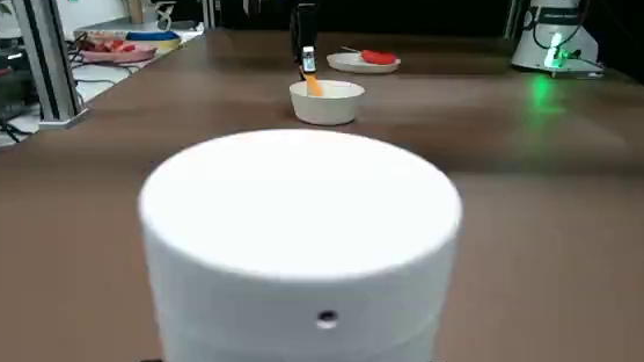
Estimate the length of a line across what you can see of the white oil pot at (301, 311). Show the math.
True size ~ 5.9 cm
Edge pixels: (155, 312), (440, 312)
Apparent size = 440 - 155 = 285 px
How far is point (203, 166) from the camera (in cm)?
9.6
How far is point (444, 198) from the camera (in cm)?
9.0
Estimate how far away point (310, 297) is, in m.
0.073
